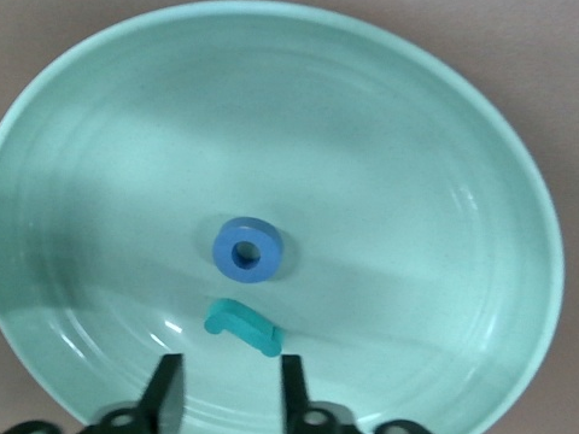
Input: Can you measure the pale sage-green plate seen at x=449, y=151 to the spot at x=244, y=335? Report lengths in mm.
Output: Straight line: 103 mm.
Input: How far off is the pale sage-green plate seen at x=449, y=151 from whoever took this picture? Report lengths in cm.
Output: That's 14.5 cm.
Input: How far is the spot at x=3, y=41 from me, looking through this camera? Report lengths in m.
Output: 0.148 m from the camera.
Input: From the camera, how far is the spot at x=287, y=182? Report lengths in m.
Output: Maybe 0.160 m.
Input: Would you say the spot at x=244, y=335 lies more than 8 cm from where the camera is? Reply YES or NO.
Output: YES
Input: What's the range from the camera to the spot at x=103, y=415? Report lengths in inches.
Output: Looks like 4.6 in.
